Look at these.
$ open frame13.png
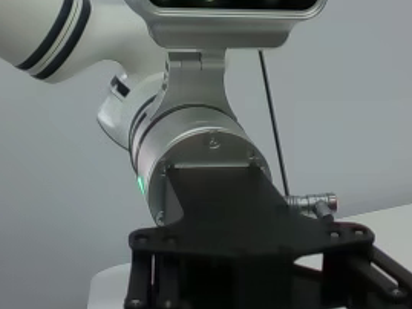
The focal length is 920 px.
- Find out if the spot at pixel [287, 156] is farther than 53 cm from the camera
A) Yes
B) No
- A
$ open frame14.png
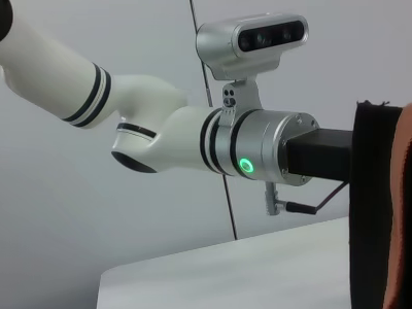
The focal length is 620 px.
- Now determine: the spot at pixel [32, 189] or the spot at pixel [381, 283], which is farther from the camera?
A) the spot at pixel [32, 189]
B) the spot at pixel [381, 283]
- A
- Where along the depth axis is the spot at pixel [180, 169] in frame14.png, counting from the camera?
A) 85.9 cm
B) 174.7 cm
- A
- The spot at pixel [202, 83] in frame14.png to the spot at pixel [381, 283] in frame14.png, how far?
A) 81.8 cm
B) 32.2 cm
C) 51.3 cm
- C
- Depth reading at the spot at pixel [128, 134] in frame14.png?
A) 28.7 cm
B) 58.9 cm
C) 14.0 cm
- B
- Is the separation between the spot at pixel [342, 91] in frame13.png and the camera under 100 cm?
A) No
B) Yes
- B
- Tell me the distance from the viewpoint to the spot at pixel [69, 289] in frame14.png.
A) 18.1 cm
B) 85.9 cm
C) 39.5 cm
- B
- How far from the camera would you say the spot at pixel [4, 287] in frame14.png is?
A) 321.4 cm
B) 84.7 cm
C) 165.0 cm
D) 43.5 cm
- B
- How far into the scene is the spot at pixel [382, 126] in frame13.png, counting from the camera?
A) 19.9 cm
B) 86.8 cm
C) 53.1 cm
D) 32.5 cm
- B
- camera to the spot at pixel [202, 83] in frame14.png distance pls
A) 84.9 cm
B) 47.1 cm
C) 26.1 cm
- A
